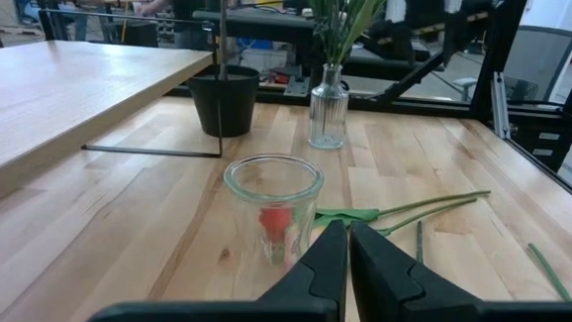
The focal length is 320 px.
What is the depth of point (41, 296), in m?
0.24
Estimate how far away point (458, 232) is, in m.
0.35
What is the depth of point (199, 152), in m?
0.47
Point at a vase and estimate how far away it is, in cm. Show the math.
Position in the image: (329, 95)
Edge pixels: (311, 105), (346, 107)
Size in pixels = √((346 - 311)² + (107 - 105)²) = 35 px
True size ≈ 5.6 cm
Distance = focal length × true size / size in pixels = 320 × 5.6 / 35 = 51.2 cm
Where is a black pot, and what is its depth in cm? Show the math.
Position in the image: (236, 91)
Edge pixels: (194, 101), (254, 101)
Size in pixels = 254 - 194 = 60 px
True size ≈ 9.4 cm
Distance = focal length × true size / size in pixels = 320 × 9.4 / 60 = 50.1 cm
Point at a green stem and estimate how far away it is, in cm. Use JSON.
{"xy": [557, 283], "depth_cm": 29.4}
